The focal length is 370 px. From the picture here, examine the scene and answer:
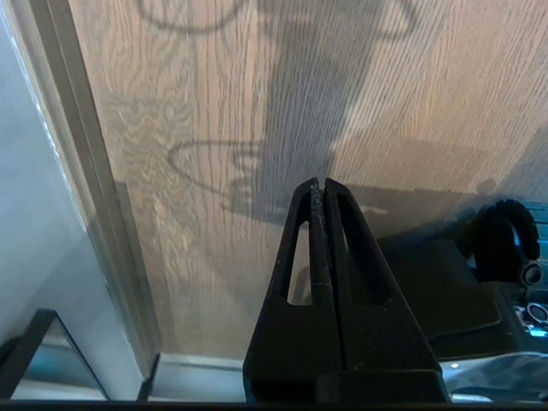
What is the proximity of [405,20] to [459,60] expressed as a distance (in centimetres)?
7.8

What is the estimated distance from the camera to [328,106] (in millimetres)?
443

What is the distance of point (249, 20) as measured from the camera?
1.246 feet

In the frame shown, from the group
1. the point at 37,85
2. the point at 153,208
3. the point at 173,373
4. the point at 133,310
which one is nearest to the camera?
the point at 37,85

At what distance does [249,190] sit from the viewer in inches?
21.43

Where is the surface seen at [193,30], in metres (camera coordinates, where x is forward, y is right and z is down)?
(0.389, -0.082, -0.180)

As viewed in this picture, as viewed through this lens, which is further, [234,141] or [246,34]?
[234,141]

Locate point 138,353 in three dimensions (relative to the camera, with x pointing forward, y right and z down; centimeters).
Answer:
(81.8, -29.4, 32.3)

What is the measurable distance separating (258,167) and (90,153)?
0.208 metres

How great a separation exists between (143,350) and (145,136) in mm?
555

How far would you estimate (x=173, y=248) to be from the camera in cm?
64.8

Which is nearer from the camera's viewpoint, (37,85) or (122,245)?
(37,85)

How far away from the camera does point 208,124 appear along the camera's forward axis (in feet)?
1.538

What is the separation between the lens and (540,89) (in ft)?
1.347

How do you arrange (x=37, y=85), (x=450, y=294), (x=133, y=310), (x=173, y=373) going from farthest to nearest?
(x=173, y=373) > (x=133, y=310) > (x=450, y=294) > (x=37, y=85)

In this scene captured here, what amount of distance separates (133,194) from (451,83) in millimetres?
450

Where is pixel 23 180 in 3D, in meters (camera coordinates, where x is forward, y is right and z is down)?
(0.372, -0.243, -0.025)

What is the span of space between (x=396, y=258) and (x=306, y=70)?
296 millimetres

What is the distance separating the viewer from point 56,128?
15.67 inches

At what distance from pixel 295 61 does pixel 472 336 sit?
33.9cm

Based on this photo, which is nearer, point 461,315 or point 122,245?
point 461,315

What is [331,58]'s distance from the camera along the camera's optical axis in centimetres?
40.2

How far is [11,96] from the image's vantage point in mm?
336
